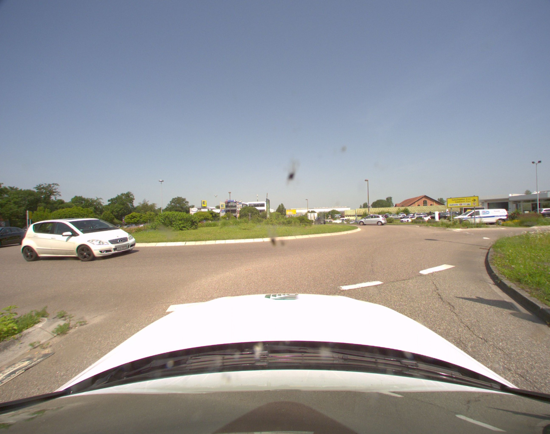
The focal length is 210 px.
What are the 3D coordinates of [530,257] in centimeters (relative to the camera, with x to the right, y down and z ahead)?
(747, 124, 612)

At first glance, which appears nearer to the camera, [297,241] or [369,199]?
[297,241]

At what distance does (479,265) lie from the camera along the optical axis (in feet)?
19.3

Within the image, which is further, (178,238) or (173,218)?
(173,218)

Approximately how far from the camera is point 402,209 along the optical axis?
79.0 meters

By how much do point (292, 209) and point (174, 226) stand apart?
110ft

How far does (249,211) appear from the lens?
195ft

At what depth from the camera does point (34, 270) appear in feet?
21.5

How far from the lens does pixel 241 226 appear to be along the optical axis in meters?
16.7

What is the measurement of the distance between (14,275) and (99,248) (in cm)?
209

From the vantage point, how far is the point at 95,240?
7.80 m

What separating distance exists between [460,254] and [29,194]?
3969 inches

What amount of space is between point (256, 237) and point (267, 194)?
1285cm

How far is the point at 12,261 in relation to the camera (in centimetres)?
817

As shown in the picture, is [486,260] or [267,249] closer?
[486,260]

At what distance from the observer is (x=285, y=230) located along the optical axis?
49.9ft

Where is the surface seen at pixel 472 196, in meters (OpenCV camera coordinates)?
(18.60, -1.80, 19.73)

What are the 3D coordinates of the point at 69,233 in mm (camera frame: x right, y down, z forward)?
(-7798, 637, 7655)

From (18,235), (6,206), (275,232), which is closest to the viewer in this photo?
(18,235)

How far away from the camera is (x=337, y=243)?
1005cm

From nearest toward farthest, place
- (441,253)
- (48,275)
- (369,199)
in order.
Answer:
(48,275) < (441,253) < (369,199)

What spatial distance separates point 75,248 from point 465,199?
2879 cm

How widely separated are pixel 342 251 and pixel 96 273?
793cm
